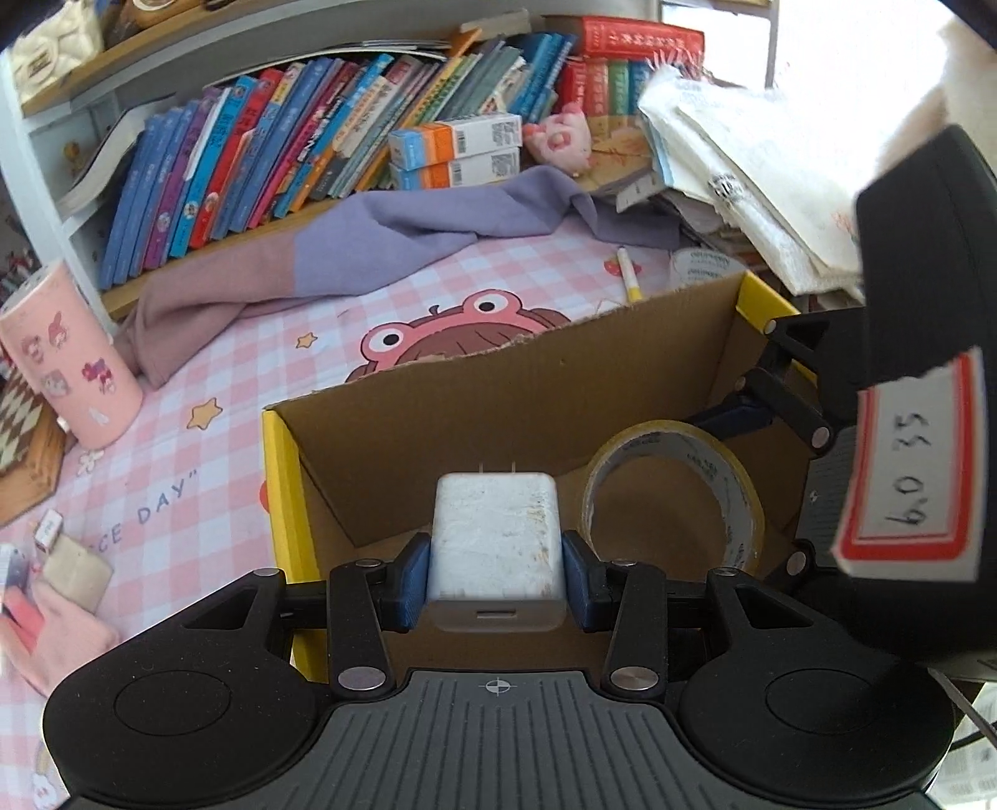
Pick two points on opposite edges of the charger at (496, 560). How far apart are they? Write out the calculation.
Physical span ≈ 5.2 cm
Endpoints: (495, 473), (497, 633)
Span in the image = √((497 − 495)² + (633 − 473)²) = 160 px
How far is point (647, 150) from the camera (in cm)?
46.4
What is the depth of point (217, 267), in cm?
38.2
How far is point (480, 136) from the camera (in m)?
0.45
